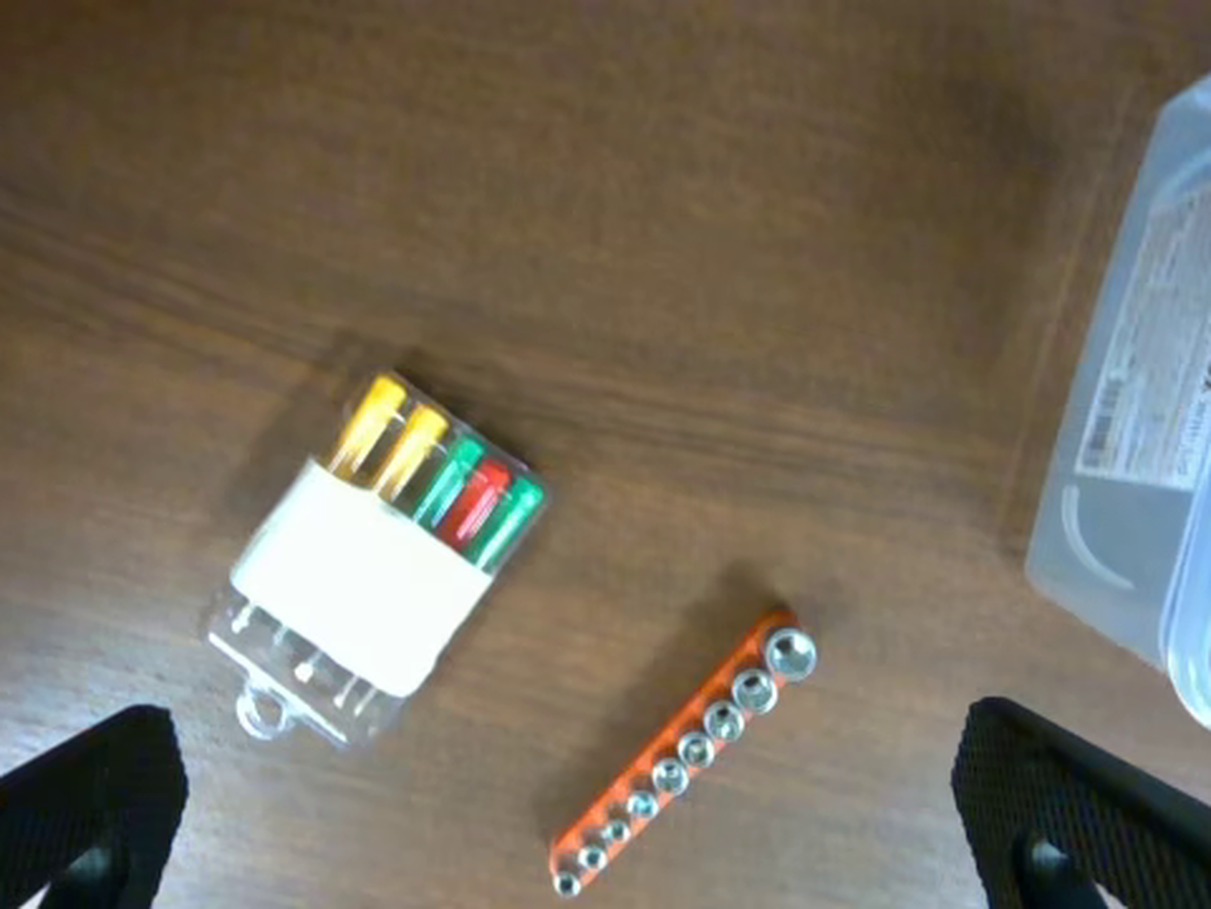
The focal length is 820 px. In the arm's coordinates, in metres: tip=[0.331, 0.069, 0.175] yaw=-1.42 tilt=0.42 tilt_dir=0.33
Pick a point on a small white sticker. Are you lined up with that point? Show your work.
Small white sticker: pixel (1209, 228)
Spot straight below the gripper: (617, 531)
Gap right in the image ≈ 0.149 m
Gap up in the image ≈ 0.087 m
Image right, in the arm's axes = (cos(yaw), sin(yaw)) = (cos(-1.42), sin(-1.42)) = (0.150, -0.989)
Image up, in the arm's axes = (-sin(yaw), cos(yaw)) = (0.989, 0.150)
Move = gap right * image right + gap up * image up = 0.149 * (0.150, -0.989) + 0.087 * (0.989, 0.150) = (0.108, -0.134) m
Goal = tip + move = (0.331, 0.069) + (0.108, -0.134) = (0.439, -0.065) m
Length of the move = sqrt(0.108^2 + (-0.134)^2) = 0.172 m
Lined up (within 0.02 m)? 0.172 >= 0.02, so no
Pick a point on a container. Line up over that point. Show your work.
Container: pixel (1204, 551)
Spot straight below the gripper: (617, 531)
Gap right in the image ≈ 0.128 m
Gap up in the image ≈ 0.011 m (measured in the arm's xy plane; from this camera angle, the point appears below the landing spot)
Image right, in the arm's axes = (cos(yaw), sin(yaw)) = (cos(-1.42), sin(-1.42)) = (0.150, -0.989)
Image up, in the arm's axes = (-sin(yaw), cos(yaw)) = (0.989, 0.150)
Move = gap right * image right + gap up * image up = 0.128 * (0.150, -0.989) + 0.011 * (0.989, 0.150) = (0.030, -0.125) m
Goal = tip + move = (0.331, 0.069) + (0.030, -0.125) = (0.361, -0.056) m
Length of the move = sqrt(0.030^2 + (-0.125)^2) = 0.129 m
Already lined up (within 0.02 m)? 0.129 >= 0.02, so no
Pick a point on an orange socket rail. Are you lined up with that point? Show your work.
Orange socket rail: pixel (770, 660)
Spot straight below the gripper: (617, 531)
Gap right in the image ≈ 0.050 m
Gap up in the image ≈ -0.038 m
Image right, in the arm's axes = (cos(yaw), sin(yaw)) = (cos(-1.42), sin(-1.42)) = (0.150, -0.989)
Image up, in the arm's axes = (-sin(yaw), cos(yaw)) = (0.989, 0.150)
Move = gap right * image right + gap up * image up = 0.050 * (0.150, -0.989) + (-0.038) * (0.989, 0.150) = (-0.030, -0.055) m
Goal = tip + move = (0.331, 0.069) + (-0.030, -0.055) = (0.301, 0.014) m
Length of the move = sqrt((-0.030)^2 + (-0.055)^2) = 0.063 m
Lined up (within 0.02 m)? 0.063 >= 0.02, so no
